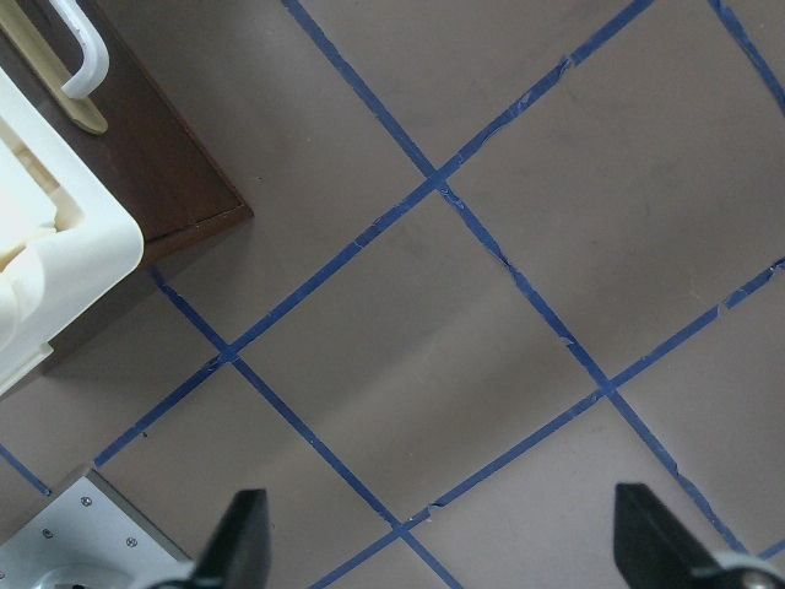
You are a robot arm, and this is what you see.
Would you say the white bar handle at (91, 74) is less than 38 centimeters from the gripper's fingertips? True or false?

True.

